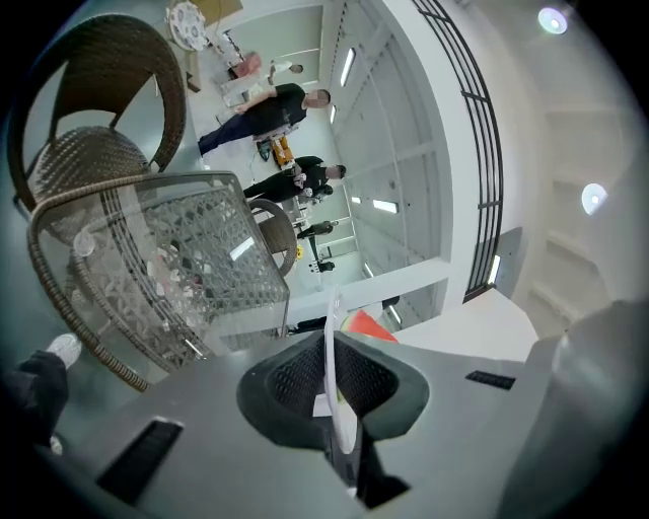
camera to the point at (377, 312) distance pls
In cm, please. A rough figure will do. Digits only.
165
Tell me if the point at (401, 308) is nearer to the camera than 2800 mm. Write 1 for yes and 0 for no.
0
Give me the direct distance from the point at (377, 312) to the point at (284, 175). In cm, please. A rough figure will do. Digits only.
210
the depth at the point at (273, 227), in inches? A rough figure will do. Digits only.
43
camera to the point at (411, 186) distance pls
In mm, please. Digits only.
2284
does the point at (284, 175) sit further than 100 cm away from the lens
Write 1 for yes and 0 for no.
1
